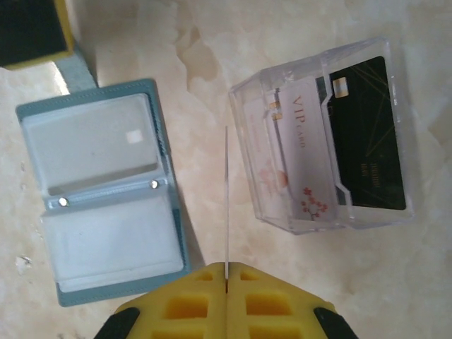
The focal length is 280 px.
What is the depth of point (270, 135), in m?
0.211
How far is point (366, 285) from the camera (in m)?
0.227
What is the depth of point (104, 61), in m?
0.204
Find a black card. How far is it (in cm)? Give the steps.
Position in the image: (367, 135)
Endpoints: (353, 65), (373, 207)
Size in the image = sqrt((373 - 353)**2 + (207 - 65)**2) = 143 px
True size ~ 8.0 cm
Distance = focal length * true size / size in the image = 280 * 8.0 / 143 = 15.7 cm
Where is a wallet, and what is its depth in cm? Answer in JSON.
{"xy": [106, 141], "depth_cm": 20.3}
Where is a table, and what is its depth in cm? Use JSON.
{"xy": [205, 42], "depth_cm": 20.3}
